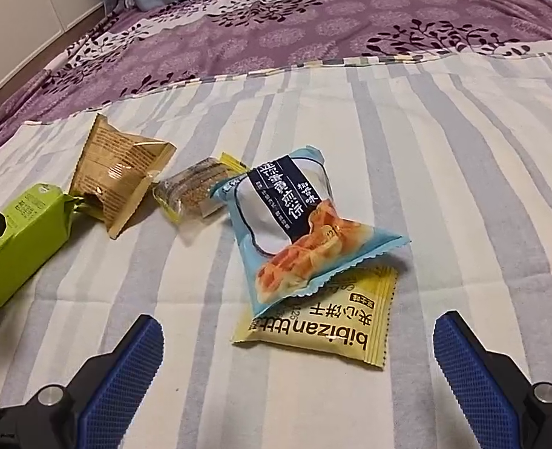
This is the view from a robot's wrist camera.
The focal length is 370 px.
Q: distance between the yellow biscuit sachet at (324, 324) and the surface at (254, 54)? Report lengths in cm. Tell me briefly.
Going straight from the yellow biscuit sachet at (324, 324) to the surface at (254, 54) covers 62.5 cm.
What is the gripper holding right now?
The gripper isn't holding anything; its jaws are open and empty.
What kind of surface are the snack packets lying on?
A striped bed sheet
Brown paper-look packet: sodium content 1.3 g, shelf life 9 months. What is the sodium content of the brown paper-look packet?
1.3 g
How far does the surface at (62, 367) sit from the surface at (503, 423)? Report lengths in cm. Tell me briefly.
The surface at (62, 367) lies at a distance from the surface at (503, 423) of about 23.0 cm.
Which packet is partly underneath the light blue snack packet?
The yellow bibizan packet is partly under the light blue one.
